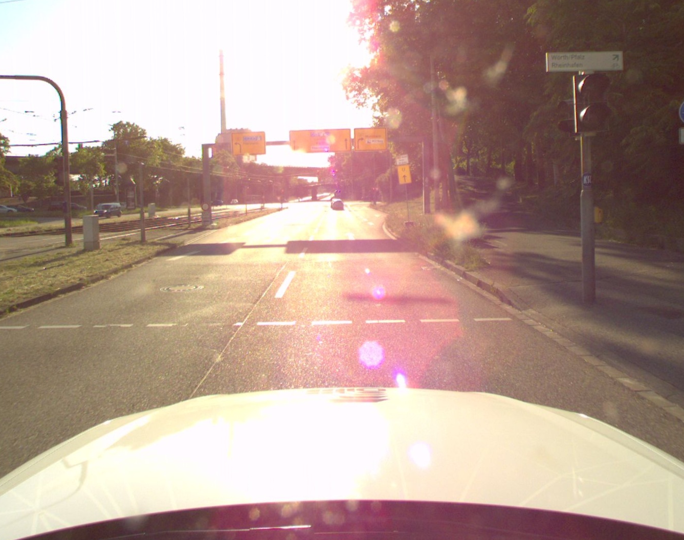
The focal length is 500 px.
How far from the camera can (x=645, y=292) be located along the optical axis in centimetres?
699

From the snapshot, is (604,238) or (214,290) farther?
(604,238)

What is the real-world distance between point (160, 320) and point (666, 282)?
723 centimetres

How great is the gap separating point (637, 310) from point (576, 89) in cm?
838

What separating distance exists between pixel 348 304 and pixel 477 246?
7281 mm

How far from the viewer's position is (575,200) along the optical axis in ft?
58.5

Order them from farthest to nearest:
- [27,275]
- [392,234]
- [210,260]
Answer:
[392,234] → [210,260] → [27,275]

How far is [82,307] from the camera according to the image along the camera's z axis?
759 centimetres

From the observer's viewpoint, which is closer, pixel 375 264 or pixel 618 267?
pixel 618 267

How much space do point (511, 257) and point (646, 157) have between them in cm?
578

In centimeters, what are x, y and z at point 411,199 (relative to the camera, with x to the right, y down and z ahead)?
(999, -1030, 7146)

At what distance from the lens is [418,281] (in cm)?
942

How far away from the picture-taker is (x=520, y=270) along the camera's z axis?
932cm

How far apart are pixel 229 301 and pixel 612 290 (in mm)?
5655

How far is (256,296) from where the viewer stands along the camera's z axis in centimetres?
824

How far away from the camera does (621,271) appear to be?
858 cm

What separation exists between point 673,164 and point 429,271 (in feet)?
36.9

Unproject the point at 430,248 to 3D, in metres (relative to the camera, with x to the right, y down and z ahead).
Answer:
(2.32, -0.61, 13.11)

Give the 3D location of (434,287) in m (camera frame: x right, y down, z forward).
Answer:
(1.61, 0.25, 8.76)

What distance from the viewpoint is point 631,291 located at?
7.08 meters

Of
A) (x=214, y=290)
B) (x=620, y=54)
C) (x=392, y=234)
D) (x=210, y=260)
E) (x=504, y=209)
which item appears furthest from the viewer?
(x=504, y=209)

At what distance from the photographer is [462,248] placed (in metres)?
11.8

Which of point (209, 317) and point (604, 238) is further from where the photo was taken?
point (604, 238)
